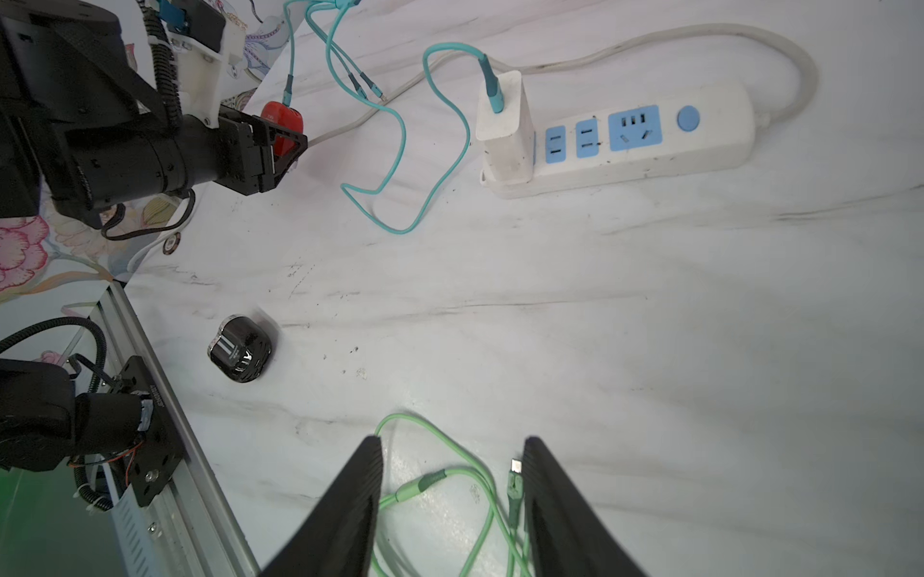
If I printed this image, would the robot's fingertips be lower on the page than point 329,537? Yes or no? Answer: No.
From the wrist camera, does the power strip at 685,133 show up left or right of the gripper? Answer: Right.
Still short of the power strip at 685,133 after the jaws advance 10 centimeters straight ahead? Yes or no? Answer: Yes.
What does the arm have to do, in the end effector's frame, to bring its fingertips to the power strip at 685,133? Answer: 16.4 centimeters right, then 7.0 centimeters up, then 18.6 centimeters forward.
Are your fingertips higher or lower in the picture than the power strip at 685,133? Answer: Lower.
